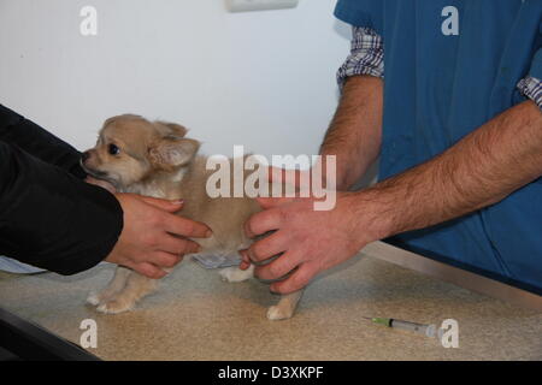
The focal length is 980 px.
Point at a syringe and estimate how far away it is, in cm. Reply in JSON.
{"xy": [407, 326], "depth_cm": 123.2}
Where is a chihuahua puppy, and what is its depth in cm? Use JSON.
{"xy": [168, 179], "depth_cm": 144.2}
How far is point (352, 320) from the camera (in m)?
1.259
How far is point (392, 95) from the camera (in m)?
1.536
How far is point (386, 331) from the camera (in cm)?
123.0
